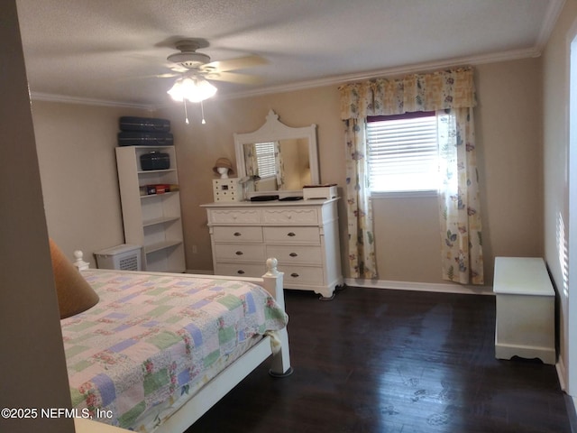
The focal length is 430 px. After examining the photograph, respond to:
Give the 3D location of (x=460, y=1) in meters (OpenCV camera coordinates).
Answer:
(1.00, -1.25, 2.53)

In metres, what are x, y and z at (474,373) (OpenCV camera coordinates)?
(1.23, 1.04, 2.87)

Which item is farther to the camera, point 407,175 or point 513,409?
point 407,175

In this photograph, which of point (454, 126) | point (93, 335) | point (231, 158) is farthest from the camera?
point (231, 158)

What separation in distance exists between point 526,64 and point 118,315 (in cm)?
399

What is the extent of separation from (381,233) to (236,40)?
2.66m

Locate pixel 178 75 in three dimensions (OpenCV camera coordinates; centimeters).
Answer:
(-99, -128, 394)

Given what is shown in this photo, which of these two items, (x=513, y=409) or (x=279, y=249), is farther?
(x=279, y=249)

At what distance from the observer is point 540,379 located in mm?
2748

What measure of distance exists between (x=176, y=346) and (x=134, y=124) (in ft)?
12.8

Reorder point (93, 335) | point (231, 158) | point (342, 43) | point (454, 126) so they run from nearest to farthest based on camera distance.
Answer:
point (93, 335) < point (342, 43) < point (454, 126) < point (231, 158)

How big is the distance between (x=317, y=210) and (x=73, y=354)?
2.94 m

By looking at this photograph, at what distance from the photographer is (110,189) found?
524 cm

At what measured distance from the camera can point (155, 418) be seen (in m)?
1.95

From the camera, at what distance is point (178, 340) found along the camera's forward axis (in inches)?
82.9

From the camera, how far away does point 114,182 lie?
5289mm

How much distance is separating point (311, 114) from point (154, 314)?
3.23 meters

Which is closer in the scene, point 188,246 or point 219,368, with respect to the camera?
point 219,368

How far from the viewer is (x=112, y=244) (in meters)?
5.24

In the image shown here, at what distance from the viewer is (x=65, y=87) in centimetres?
420

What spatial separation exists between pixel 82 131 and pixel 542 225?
4803 millimetres

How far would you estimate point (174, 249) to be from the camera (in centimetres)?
589

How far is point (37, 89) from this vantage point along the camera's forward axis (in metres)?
4.23
